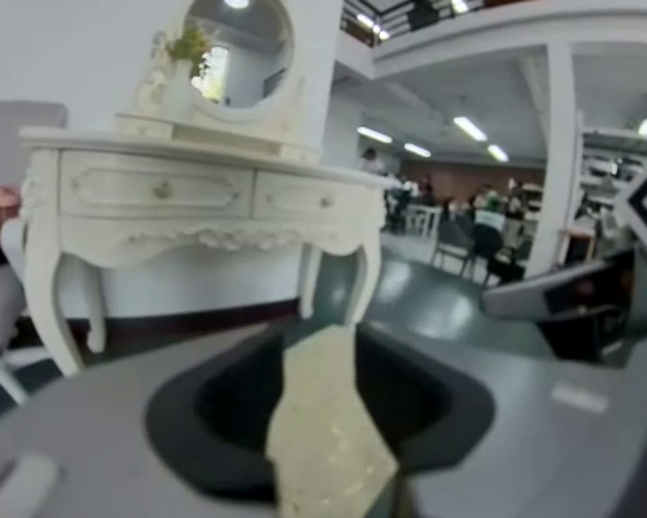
Prompt: The table at (203, 198) is how far from the camera?
Response: approximately 0.44 m

Prompt: Depth comparison between the spot at pixel (368, 21) and the spot at pixel (360, 259): which is farther?
Response: the spot at pixel (368, 21)

Prompt: Hey, which is nearer the camera, the spot at pixel (142, 19) or the spot at pixel (355, 140)?
Response: the spot at pixel (142, 19)

